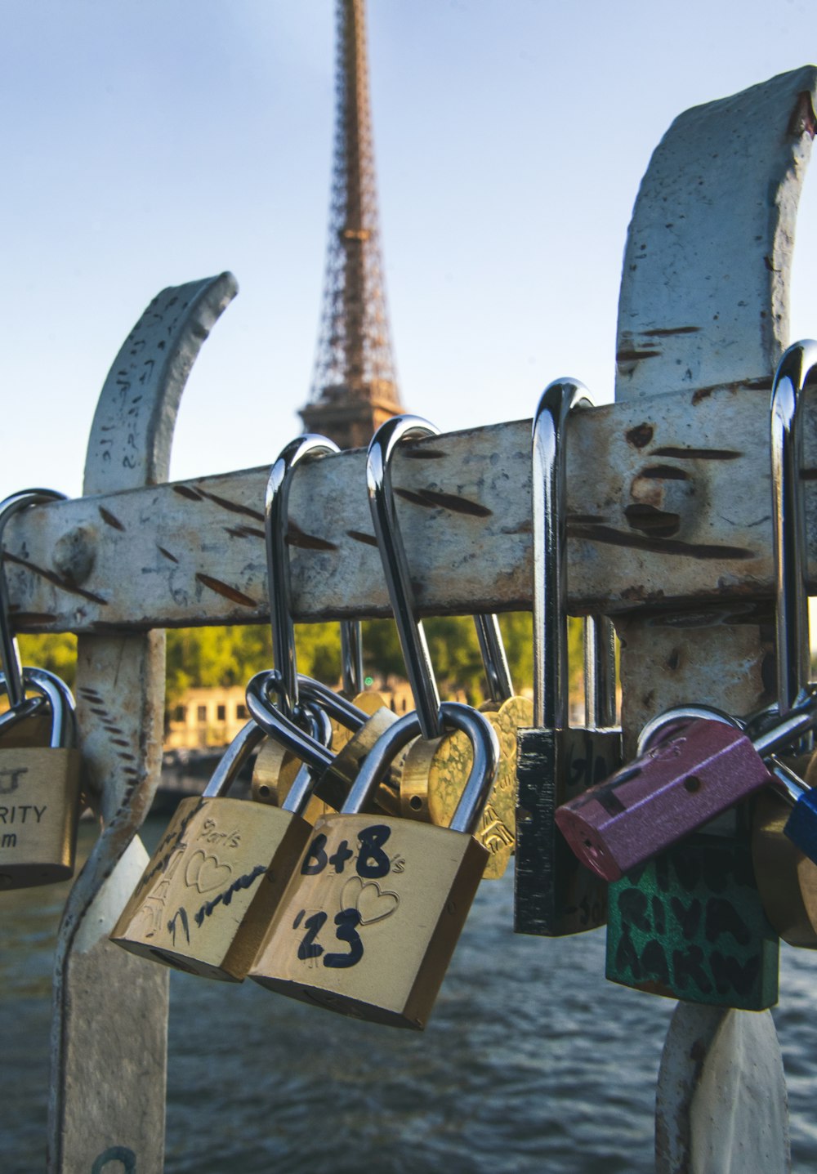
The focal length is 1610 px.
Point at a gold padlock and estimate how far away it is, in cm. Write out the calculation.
Position in the image: (381, 895)
Opposite edges: (323, 1005), (475, 711)
Size in pixels = √((475 - 323)² + (1005 - 711)²) = 331 px
True size ≈ 6.7 cm
Distance = focal length × true size / size in pixels = 1610 × 6.7 / 331 = 32.6 cm
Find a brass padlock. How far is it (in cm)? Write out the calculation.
Position in the image: (433, 743)
Opposite edges: (381, 426), (493, 873)
Size in pixels = √((493 - 381)² + (873 - 426)²) = 461 px
True size ≈ 10.2 cm
Distance = focal length × true size / size in pixels = 1610 × 10.2 / 461 = 35.6 cm
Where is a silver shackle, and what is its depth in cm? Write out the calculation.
Position in the image: (556, 574)
Opposite edges: (547, 386), (566, 727)
Size in pixels = √((566 - 547)² + (727 - 386)²) = 342 px
True size ≈ 7.0 cm
Distance = focal length × true size / size in pixels = 1610 × 7.0 / 342 = 33.0 cm
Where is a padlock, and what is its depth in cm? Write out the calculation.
Position in the image: (552, 736)
Opposite edges: (556, 934), (561, 379)
Size in pixels = √((561 - 556)² + (934 - 379)²) = 555 px
True size ≈ 11.3 cm
Distance = focal length × true size / size in pixels = 1610 × 11.3 / 555 = 32.8 cm
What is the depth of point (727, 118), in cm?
35.0
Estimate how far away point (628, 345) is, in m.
0.348
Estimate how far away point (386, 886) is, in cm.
32.8
